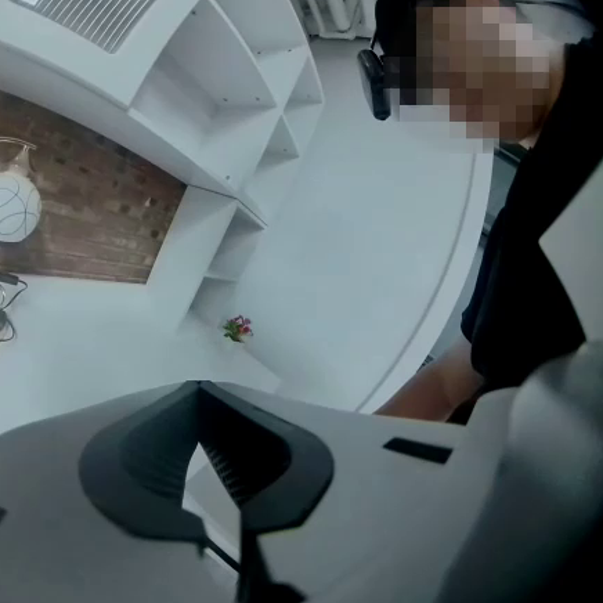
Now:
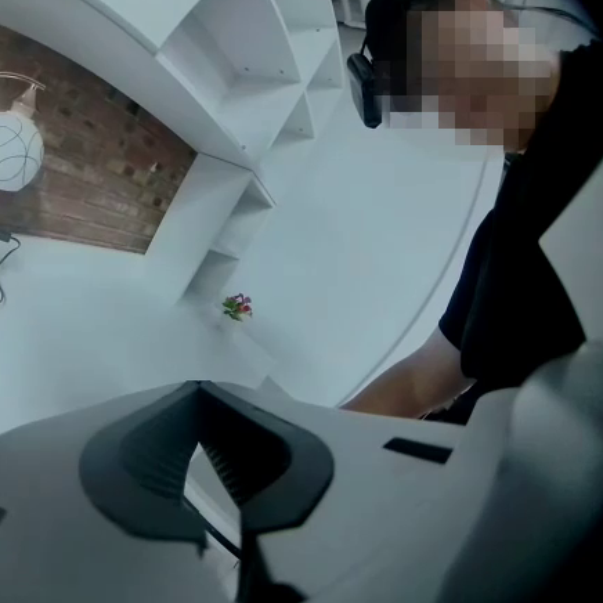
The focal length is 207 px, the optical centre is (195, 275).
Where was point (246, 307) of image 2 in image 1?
[247, 329]
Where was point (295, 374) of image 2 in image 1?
[303, 390]
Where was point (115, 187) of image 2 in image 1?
[113, 224]
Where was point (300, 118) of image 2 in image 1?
[282, 139]
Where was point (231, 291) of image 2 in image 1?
[231, 313]
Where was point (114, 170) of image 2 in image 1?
[110, 209]
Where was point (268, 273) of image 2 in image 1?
[268, 291]
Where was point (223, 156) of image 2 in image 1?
[209, 187]
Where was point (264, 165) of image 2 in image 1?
[250, 191]
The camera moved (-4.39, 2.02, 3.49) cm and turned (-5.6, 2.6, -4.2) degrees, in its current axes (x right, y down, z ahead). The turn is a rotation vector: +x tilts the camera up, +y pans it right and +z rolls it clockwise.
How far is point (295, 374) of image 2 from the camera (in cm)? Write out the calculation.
In image 1: (303, 390)
Lens distortion: too large to triangulate
Depth ≈ 87.7 cm
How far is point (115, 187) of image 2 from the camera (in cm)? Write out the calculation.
In image 1: (113, 224)
Lens distortion: too large to triangulate
Depth ≈ 63.9 cm
